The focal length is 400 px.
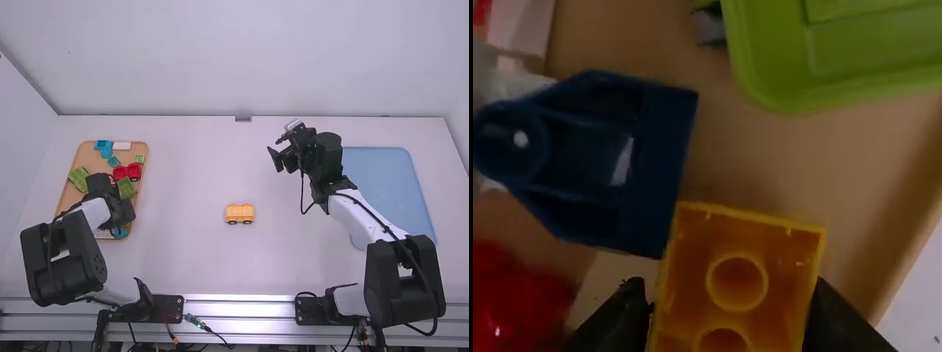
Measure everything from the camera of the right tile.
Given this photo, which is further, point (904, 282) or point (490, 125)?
point (904, 282)

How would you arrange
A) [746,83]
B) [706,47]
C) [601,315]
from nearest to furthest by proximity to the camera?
[746,83], [601,315], [706,47]

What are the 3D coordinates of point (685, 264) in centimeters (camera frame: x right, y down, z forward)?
(-0.5, 1.8, 8.5)

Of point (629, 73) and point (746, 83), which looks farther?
point (629, 73)

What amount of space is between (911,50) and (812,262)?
4.5cm

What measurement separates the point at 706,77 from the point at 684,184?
0.091 feet

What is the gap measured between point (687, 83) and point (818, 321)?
0.202ft

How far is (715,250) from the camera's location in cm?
8.3

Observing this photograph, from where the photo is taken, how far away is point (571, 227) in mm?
76

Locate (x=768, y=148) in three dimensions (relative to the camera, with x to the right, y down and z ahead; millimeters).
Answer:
(15, -7, 101)

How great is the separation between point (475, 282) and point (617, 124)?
2.25 inches

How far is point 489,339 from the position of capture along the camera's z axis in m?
0.091

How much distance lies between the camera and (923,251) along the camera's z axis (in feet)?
0.346

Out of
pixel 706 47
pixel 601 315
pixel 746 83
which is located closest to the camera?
pixel 746 83

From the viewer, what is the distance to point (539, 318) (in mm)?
99

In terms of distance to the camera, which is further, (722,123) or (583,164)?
(722,123)

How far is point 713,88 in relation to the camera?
0.099 metres

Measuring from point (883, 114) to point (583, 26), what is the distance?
0.254 feet

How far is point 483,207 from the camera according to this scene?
4.38 inches

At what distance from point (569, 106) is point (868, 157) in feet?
0.232

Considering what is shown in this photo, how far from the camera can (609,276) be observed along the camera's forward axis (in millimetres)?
113

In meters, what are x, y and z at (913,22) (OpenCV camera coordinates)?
(0.038, -0.028, 0.070)

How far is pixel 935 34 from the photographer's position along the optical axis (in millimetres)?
70
